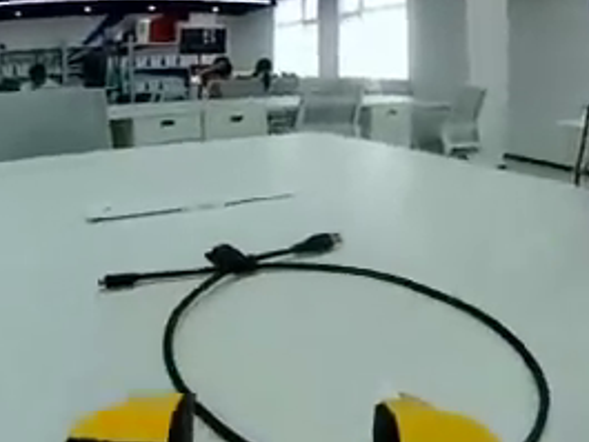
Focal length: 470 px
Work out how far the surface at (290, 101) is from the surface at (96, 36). approx. 387.2cm
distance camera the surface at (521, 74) approx. 483.6cm
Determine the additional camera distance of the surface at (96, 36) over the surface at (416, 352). approx. 525.5cm
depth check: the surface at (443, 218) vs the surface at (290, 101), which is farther the surface at (290, 101)
